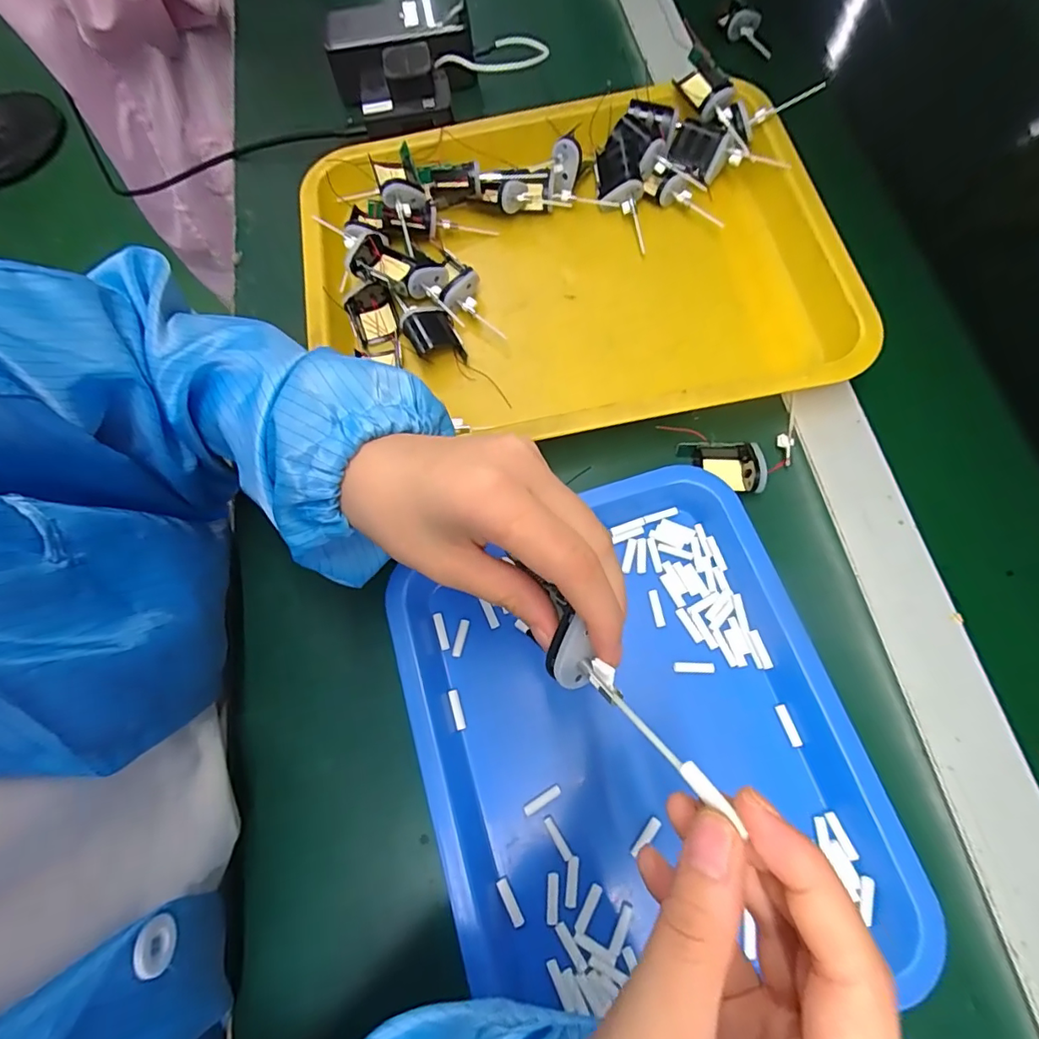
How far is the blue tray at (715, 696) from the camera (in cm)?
29.5
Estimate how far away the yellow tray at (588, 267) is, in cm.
40.4
